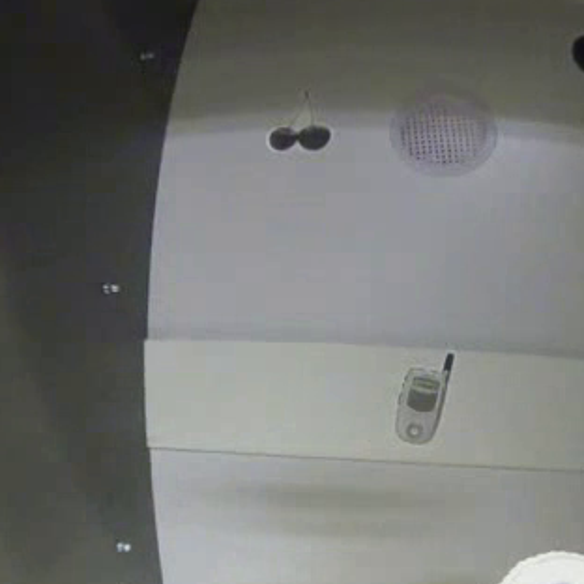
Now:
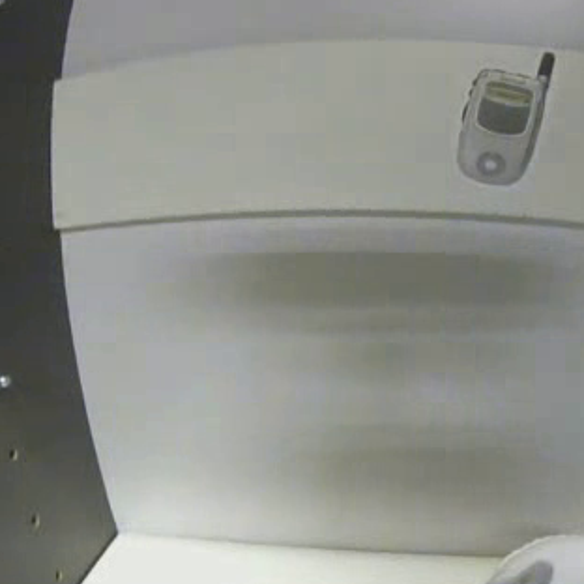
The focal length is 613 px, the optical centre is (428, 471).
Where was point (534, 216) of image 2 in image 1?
[442, 462]
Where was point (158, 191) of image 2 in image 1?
[216, 432]
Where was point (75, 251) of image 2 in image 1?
[158, 462]
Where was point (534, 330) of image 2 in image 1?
[443, 527]
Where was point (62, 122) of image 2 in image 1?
[150, 369]
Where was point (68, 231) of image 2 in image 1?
[154, 449]
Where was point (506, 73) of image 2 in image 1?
[424, 371]
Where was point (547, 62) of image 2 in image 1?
[449, 360]
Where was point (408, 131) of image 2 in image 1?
[369, 408]
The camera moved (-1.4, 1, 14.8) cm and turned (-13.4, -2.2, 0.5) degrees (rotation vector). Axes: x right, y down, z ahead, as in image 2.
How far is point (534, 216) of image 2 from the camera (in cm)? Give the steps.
Same point in image 1: (442, 462)
Lens distortion: too large to triangulate
Estimated depth ≈ 18.6 cm
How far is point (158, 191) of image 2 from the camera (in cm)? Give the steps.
Same point in image 1: (216, 432)
Lens distortion: too large to triangulate
Estimated depth ≈ 18.1 cm
